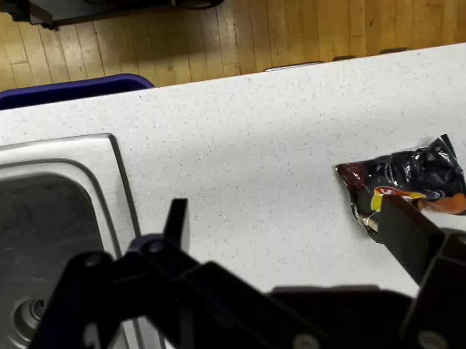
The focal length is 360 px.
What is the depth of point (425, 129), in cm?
47.6
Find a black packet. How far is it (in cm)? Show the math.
Position in the image: (418, 175)
Edges: (351, 206), (463, 174)
Apparent size = √((463 − 351)² + (206 − 174)²) = 116 px
Real size ≈ 14.3 cm
Depth = focal length × real size ÷ apparent size = 360 × 14.3 ÷ 116 = 44.4 cm
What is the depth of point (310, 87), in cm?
44.4
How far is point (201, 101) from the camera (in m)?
0.433
